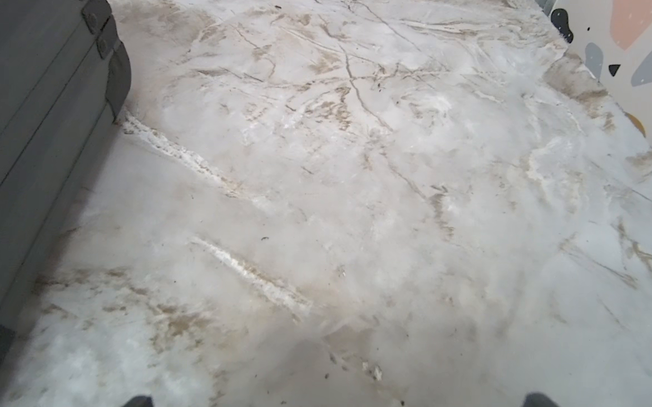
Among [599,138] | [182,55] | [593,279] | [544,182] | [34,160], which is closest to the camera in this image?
[34,160]

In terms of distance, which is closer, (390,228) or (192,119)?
(390,228)

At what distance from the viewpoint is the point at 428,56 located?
0.984 ft

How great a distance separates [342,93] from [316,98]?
20mm

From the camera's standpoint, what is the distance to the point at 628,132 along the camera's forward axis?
0.844 ft

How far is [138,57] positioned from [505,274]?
281mm

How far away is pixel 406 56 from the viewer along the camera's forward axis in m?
0.298

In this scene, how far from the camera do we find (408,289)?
18.0cm

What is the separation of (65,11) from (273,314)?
0.162 metres

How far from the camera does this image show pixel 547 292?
18.2 cm

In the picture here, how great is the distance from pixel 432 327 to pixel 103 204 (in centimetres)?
17.7

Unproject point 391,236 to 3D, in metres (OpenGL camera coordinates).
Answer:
(0.035, -0.016, -0.197)

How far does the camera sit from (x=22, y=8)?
15.2 centimetres

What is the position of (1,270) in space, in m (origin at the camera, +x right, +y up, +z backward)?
(-0.122, -0.024, -0.147)

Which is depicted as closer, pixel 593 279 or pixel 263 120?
pixel 593 279

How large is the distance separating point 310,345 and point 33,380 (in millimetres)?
109

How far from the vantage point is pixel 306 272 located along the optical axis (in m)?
0.183

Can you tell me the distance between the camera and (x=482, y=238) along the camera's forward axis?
0.199 m

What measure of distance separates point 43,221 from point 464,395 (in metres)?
0.193

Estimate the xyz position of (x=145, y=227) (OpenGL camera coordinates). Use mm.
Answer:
(-91, -11, -195)

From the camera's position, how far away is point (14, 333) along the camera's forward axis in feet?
0.497

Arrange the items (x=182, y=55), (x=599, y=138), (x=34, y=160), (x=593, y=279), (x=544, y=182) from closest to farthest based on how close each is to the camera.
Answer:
(x=34, y=160), (x=593, y=279), (x=544, y=182), (x=599, y=138), (x=182, y=55)

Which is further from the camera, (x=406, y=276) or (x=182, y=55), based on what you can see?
(x=182, y=55)
